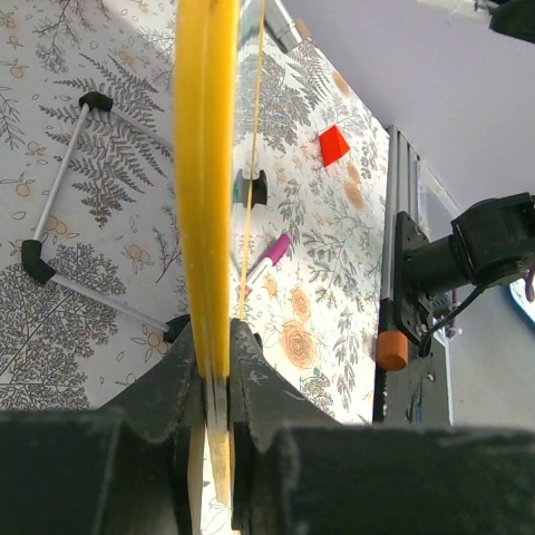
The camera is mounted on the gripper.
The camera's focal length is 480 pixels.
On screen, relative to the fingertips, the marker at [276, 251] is higher.
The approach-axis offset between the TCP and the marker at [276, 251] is 8.0 in.
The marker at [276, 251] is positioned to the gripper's right.
